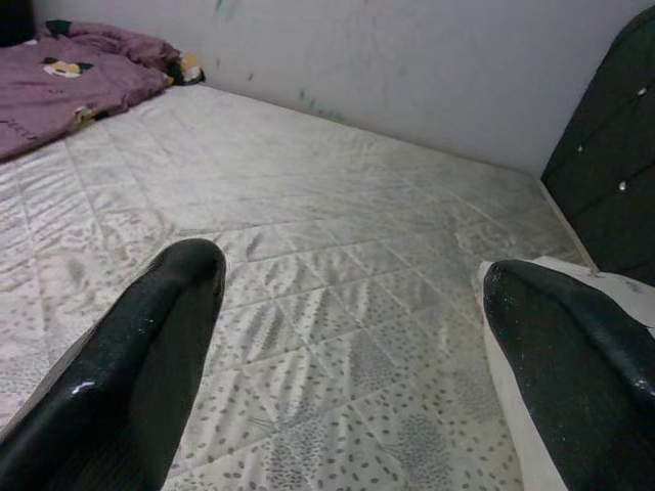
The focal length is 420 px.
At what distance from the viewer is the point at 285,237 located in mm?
771

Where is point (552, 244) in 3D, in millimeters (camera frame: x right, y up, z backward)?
(528, -2, -986)

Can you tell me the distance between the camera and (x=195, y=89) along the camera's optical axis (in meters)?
1.355

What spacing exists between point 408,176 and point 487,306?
3.534ft

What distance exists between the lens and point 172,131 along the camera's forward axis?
105.0 centimetres

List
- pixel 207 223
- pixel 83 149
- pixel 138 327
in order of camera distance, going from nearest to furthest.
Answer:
pixel 138 327, pixel 207 223, pixel 83 149

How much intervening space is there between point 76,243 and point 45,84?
2.172ft

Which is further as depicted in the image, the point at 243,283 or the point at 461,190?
the point at 461,190

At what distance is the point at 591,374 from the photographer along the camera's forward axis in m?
0.066

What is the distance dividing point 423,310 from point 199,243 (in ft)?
2.063

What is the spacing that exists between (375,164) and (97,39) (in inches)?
38.68

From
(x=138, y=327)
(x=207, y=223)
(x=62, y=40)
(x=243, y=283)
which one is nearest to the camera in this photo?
(x=138, y=327)

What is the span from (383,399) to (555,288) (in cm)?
48.8

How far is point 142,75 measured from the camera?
4.026 feet

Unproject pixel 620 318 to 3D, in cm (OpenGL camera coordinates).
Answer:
(4.8, -1.2, -6.8)

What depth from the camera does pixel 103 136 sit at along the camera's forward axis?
3.131ft

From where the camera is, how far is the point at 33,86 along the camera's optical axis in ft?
3.380

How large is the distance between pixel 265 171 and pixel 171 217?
29.3 centimetres

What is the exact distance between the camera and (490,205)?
110.2cm

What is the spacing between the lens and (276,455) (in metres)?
0.438

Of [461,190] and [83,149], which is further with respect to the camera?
[461,190]

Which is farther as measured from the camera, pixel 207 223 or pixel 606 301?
pixel 207 223

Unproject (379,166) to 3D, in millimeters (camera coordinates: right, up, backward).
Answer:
(136, 218, -1162)
